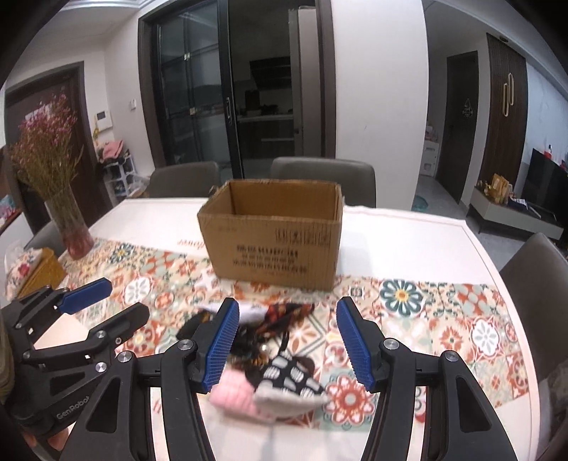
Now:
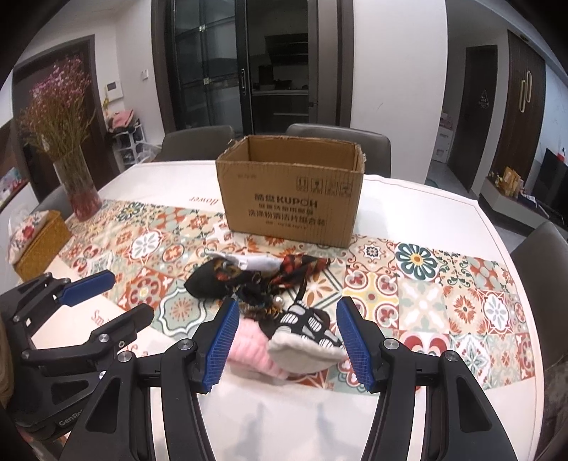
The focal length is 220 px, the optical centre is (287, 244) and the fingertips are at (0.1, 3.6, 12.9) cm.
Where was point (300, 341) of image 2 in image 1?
[281, 395]
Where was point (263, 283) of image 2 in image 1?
[249, 333]
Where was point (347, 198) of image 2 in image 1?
[327, 246]
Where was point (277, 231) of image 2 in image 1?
[261, 278]
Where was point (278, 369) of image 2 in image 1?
[266, 414]
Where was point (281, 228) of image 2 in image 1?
[265, 275]
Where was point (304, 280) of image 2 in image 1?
[287, 331]
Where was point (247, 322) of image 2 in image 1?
[235, 373]
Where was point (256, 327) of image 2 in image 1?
[243, 378]
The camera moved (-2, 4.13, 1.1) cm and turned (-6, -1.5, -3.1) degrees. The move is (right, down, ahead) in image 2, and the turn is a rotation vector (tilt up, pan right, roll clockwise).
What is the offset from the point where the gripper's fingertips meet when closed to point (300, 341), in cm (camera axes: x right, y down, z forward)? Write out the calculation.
Same point in image 1: (281, 395)
Lens distortion: too large to triangulate
Depth by eye ≈ 18.0 cm
Right of the camera ≈ 1.1 cm
Down from the camera ≈ 8.6 cm
From the fingertips = (right, down, depth) - fingertips = (1.1, 8.6, 18.0) - (0.1, 3.6, 12.9) = (1.0, 5.0, 5.1) cm
Would the fingertips close on that exact spot? no
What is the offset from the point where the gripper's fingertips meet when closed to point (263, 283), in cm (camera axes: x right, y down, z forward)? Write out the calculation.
Same point in image 1: (249, 333)
Lens distortion: too large to triangulate
Depth by eye ≈ 30.6 cm
Right of the camera = (x - centre x) × depth / focal length = (263 - 287) × 30.6 / 220 = -3.3 cm
Down from the camera = (y - centre y) × depth / focal length = (283 - 244) × 30.6 / 220 = 5.4 cm
From the fingertips = (right, down, depth) - fingertips = (-3.3, 5.4, 30.6) - (0.1, 3.6, 12.9) = (-3.4, 1.8, 17.7) cm
Would the fingertips close on that exact spot? no
